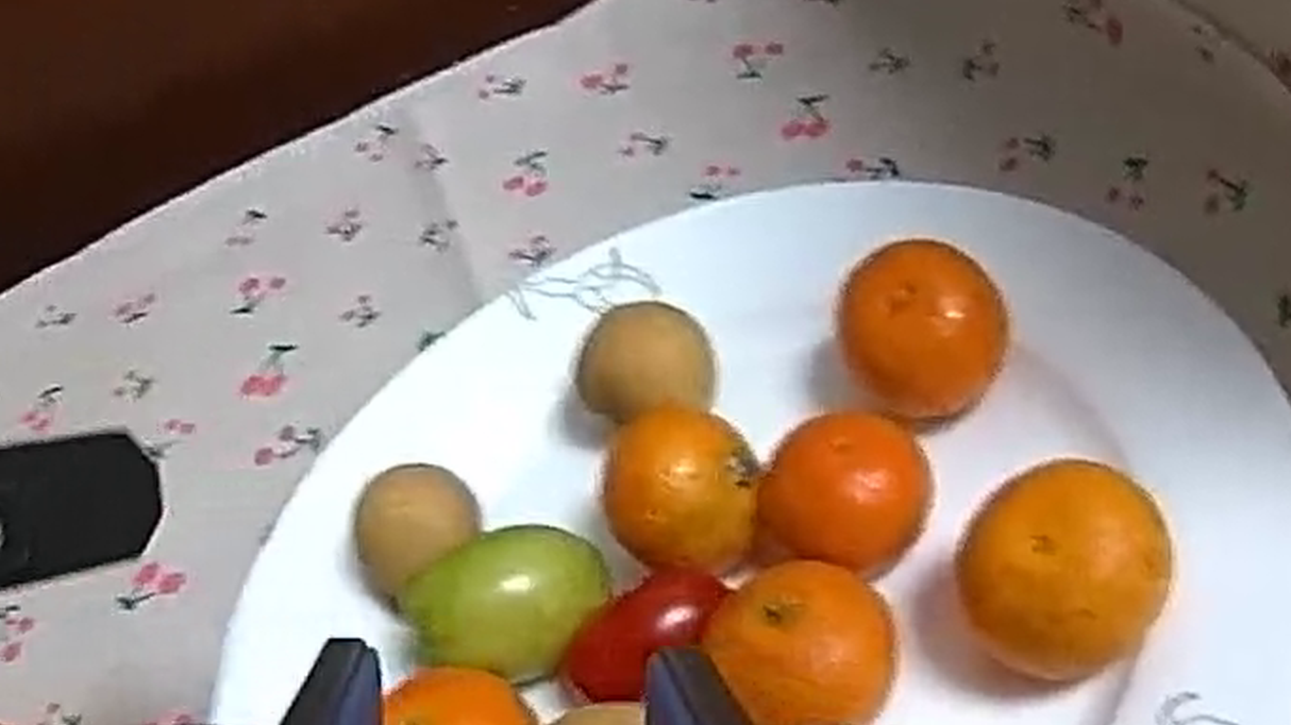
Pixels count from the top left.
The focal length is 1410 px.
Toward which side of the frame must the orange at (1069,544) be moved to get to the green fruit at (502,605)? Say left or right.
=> Left.
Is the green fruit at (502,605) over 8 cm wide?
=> No.
